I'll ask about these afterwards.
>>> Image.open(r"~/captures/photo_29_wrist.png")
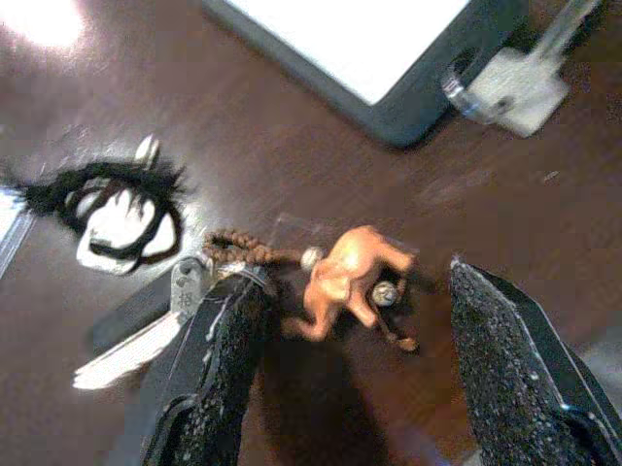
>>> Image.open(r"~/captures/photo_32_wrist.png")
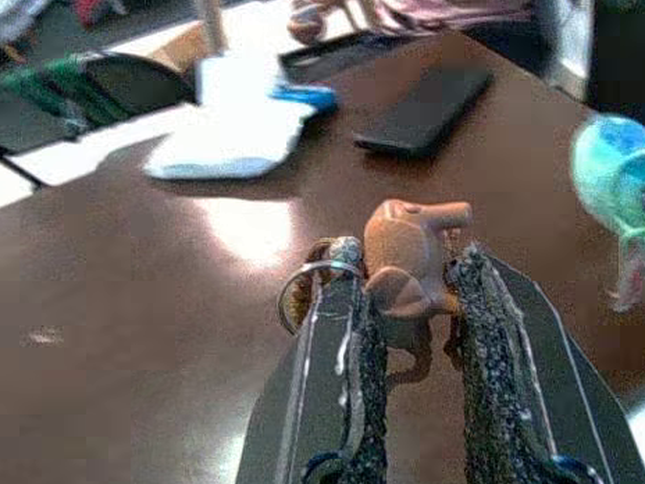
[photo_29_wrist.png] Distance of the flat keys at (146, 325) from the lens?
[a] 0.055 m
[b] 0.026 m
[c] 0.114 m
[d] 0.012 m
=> c
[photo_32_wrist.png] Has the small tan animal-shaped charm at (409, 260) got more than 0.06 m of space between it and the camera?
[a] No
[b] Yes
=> b
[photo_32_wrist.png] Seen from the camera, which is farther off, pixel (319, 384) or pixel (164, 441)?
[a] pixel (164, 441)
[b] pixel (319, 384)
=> a
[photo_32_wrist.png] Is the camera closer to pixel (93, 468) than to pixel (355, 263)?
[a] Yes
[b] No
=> b
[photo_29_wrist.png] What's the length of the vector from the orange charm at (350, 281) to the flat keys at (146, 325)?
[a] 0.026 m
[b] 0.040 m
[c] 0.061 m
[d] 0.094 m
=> c
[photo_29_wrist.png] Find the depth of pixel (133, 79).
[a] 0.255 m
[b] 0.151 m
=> b
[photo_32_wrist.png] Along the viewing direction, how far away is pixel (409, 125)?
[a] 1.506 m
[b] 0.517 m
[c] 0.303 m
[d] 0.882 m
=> b
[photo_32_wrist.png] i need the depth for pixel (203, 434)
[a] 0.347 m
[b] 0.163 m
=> a
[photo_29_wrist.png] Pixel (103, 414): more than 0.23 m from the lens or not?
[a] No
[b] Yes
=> a
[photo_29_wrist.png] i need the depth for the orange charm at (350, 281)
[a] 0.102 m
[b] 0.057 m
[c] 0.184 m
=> a
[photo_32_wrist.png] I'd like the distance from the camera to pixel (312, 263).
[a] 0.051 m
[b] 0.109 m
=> b
